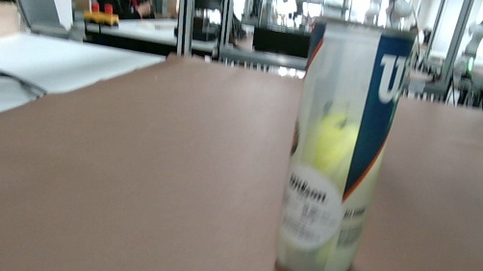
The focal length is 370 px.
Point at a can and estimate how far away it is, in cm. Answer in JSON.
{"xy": [358, 61], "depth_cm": 24.6}
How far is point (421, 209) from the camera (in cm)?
49.5
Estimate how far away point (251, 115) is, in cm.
77.8
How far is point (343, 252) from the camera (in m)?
0.308
